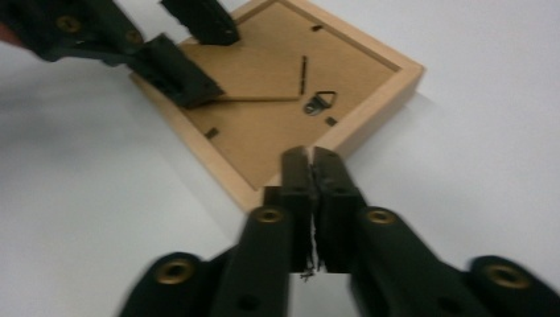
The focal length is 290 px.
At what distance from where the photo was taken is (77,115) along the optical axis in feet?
0.649

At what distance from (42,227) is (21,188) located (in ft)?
0.113

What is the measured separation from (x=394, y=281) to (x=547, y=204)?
5.67 inches

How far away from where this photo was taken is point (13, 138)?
19.3 cm

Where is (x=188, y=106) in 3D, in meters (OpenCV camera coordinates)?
(-0.047, -0.027, 0.147)

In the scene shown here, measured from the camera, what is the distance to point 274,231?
2.45 inches

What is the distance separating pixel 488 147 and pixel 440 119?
0.029 m

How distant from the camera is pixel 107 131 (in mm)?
188

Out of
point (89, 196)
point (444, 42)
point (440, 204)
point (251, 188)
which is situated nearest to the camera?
point (251, 188)

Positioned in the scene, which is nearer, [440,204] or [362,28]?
[440,204]

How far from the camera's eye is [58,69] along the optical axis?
8.79 inches

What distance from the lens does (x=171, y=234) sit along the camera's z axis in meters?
0.151

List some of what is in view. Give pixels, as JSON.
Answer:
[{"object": "hanger", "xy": [318, 102]}]

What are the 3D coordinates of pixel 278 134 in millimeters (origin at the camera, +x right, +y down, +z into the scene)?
(-1, -12, 143)

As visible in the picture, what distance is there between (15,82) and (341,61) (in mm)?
246

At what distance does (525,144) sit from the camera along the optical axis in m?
0.157

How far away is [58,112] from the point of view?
0.659ft

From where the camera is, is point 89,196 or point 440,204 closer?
point 440,204
